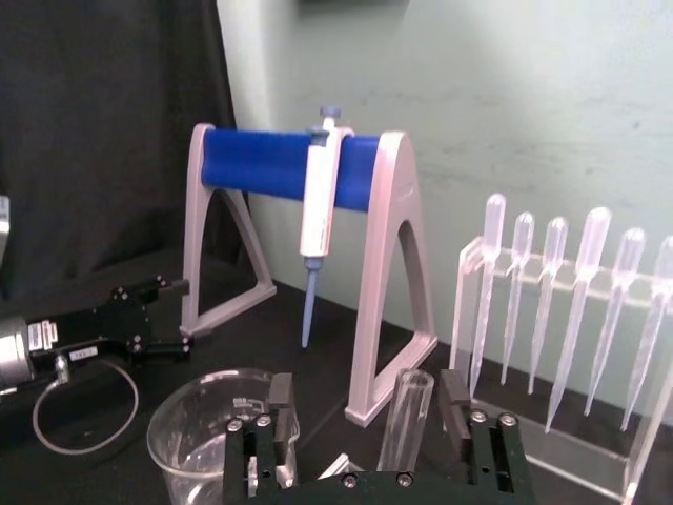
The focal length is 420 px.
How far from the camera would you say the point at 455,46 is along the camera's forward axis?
2.251 feet

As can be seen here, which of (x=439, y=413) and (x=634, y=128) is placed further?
(x=634, y=128)

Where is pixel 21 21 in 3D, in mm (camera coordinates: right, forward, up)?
(-472, 619, 349)

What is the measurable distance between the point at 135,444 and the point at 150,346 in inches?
4.07

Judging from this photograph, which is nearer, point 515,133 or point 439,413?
point 439,413

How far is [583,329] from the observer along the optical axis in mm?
702

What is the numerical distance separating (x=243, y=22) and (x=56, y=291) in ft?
2.318

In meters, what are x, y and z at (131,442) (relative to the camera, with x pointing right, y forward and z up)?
(-0.201, 0.404, -0.186)

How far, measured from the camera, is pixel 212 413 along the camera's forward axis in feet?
1.040

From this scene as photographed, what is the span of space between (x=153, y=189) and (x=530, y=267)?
0.735 meters

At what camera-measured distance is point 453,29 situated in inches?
26.76

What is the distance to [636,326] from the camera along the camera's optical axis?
2.169ft

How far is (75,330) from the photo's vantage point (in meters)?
0.372

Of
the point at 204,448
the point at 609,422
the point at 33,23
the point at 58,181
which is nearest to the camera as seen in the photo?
the point at 204,448

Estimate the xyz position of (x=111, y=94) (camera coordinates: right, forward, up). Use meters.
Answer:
(-0.397, 0.730, 0.283)

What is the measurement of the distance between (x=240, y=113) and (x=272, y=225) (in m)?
0.307

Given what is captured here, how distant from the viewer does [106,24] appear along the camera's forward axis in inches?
27.39

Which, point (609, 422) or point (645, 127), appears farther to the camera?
point (645, 127)

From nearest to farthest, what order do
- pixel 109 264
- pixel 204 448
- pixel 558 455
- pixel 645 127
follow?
pixel 204 448, pixel 558 455, pixel 645 127, pixel 109 264

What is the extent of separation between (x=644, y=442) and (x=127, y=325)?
0.446 meters

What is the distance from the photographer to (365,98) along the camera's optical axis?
0.827 m

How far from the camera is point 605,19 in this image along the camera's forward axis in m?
0.556

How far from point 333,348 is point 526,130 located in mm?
462
